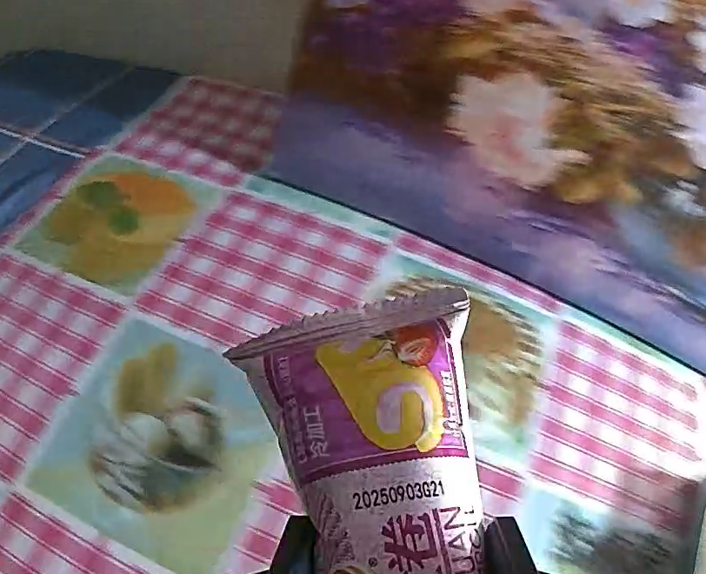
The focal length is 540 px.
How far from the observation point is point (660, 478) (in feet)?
0.893

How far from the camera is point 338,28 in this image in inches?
12.69

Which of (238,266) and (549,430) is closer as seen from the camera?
(549,430)

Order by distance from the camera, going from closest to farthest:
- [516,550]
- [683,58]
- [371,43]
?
[516,550] → [683,58] → [371,43]

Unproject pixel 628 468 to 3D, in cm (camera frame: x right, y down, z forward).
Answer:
(16.4, 10.3, 27.4)

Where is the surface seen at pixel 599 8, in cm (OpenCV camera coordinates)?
(13.6, -17.1, 25.9)

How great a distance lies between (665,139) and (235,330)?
0.924ft

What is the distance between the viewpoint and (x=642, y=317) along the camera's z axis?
1.100 ft

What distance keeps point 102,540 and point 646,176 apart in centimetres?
36.5

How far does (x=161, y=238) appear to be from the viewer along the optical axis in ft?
1.121

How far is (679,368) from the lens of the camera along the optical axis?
33.5 centimetres

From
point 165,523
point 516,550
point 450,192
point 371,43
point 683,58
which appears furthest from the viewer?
point 450,192

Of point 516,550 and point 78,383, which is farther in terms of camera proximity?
point 78,383

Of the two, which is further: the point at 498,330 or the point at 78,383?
the point at 498,330

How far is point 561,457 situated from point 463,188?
182mm

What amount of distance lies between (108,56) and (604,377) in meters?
0.571

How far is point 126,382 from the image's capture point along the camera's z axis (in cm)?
27.0

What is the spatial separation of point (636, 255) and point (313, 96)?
0.785ft

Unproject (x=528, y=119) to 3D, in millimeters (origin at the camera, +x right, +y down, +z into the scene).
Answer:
(105, -107, 309)

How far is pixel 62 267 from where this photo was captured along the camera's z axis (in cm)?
31.5

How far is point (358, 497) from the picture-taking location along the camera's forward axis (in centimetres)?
9.5

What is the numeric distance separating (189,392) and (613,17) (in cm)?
31.9

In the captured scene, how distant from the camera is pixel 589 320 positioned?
34.7cm
